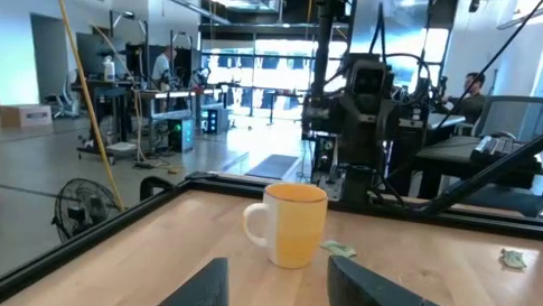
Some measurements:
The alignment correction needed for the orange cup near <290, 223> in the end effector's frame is 5.0 centimetres right and 12.8 centimetres down.
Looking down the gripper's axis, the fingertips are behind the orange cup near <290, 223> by 33.7 centimetres.
